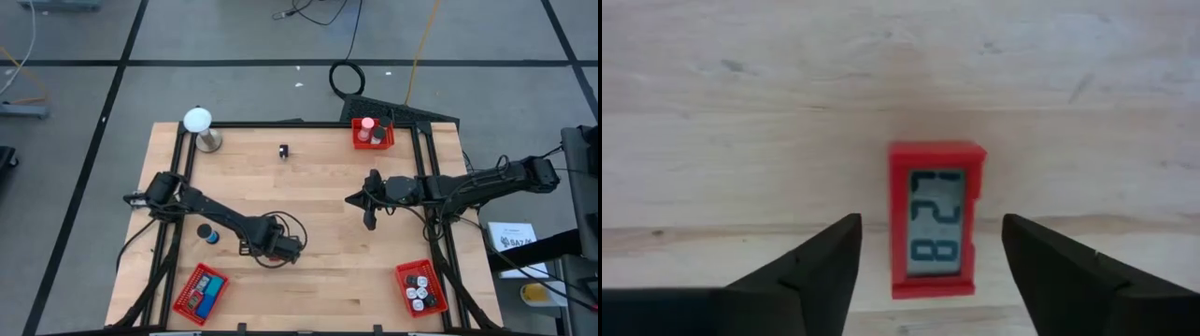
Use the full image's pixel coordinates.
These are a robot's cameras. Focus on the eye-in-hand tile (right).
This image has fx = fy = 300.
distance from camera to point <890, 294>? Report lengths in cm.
14.4 cm
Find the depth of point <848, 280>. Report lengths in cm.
9.1 cm
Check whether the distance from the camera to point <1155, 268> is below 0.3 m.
yes
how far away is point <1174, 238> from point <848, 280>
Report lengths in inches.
6.0 in
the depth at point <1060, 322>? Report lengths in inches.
2.9 in
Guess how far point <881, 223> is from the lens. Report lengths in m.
0.132 m
